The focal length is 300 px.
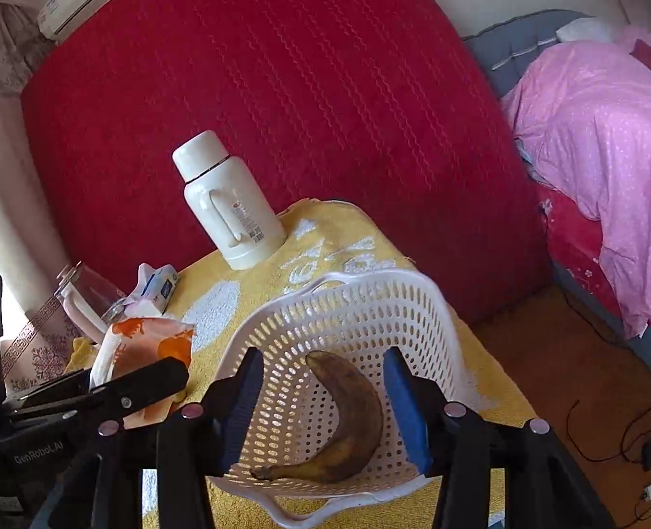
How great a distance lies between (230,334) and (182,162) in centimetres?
29.4

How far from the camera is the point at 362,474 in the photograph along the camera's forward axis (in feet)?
0.519

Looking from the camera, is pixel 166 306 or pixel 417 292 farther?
pixel 166 306

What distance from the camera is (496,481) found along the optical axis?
0.401 ft

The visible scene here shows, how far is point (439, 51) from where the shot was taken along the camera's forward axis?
770 mm

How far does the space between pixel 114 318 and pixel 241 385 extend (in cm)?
62.9

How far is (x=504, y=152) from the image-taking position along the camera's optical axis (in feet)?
2.778

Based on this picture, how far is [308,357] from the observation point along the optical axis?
23.1cm

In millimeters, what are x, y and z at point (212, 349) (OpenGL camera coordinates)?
(-151, -112, -362)

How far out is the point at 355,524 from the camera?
0.132 metres

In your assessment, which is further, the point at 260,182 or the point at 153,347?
the point at 260,182

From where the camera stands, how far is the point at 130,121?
793 millimetres

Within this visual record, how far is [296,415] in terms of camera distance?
8.49 inches

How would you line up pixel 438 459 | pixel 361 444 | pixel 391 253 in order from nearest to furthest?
pixel 438 459
pixel 361 444
pixel 391 253

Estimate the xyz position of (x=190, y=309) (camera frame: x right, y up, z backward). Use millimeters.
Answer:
(-237, -78, -477)

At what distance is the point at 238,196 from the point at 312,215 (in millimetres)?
156

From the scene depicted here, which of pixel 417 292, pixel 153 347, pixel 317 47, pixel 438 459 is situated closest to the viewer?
pixel 438 459

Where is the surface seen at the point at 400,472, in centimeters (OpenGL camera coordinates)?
(4.9, -13.3, -15.2)

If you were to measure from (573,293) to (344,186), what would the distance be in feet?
3.101

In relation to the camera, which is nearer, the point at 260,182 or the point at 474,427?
the point at 474,427

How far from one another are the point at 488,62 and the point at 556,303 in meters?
1.045

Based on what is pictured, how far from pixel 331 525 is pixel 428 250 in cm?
89.3

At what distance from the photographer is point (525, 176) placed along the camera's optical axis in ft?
2.836
